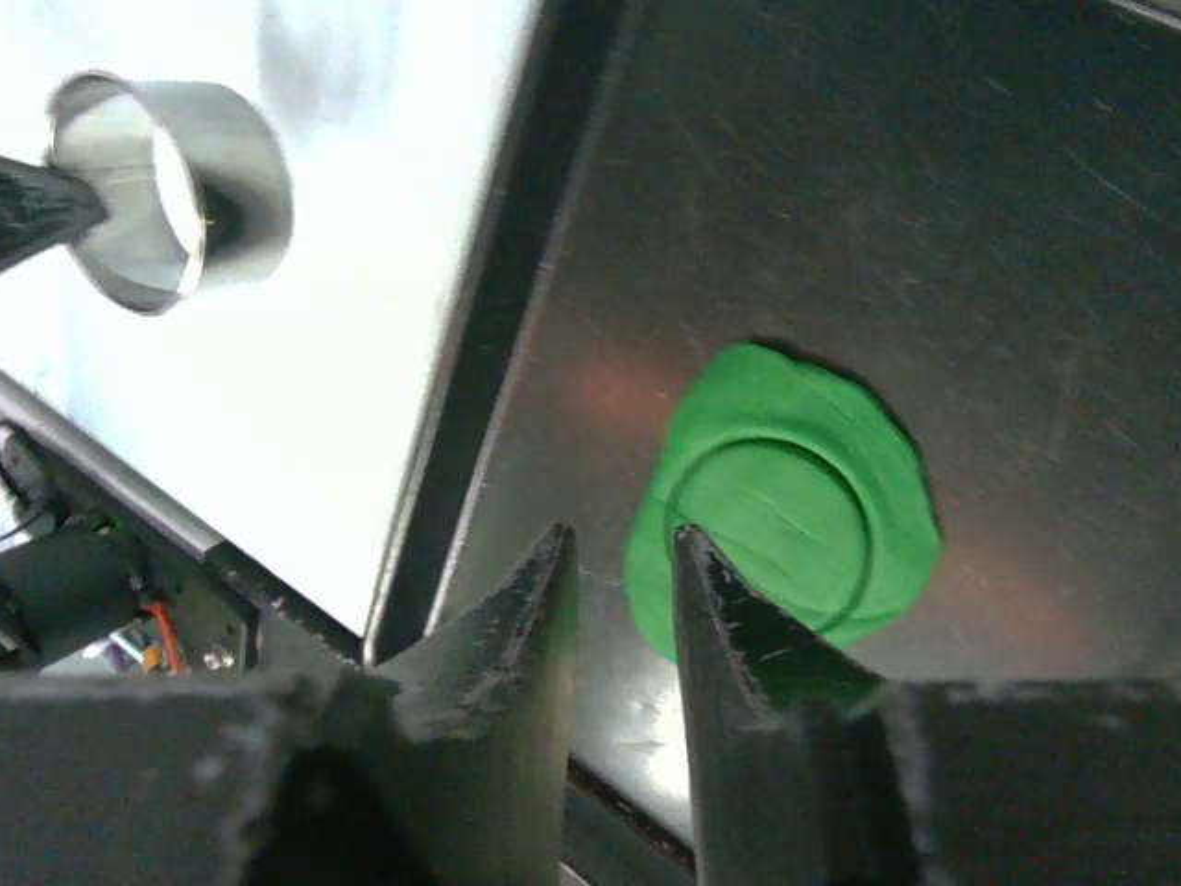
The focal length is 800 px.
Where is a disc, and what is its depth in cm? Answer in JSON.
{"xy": [770, 517], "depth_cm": 23.9}
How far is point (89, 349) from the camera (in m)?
0.397
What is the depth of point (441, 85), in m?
0.250
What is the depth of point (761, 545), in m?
0.244
